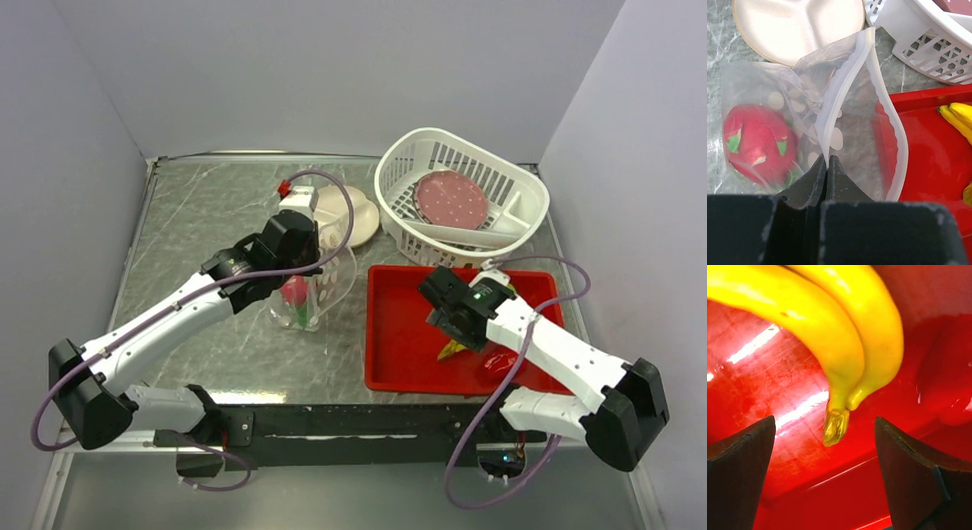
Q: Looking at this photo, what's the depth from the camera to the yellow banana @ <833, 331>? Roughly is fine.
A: 0.14 m.
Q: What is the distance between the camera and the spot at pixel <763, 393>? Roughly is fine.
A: 0.23 m.
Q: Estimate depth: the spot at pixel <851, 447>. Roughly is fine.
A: 0.25 m.
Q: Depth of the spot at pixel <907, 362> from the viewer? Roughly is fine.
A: 0.22 m.
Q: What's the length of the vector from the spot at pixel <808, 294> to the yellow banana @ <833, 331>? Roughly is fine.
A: 0.03 m.
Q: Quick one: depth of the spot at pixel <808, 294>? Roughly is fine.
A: 0.13 m.
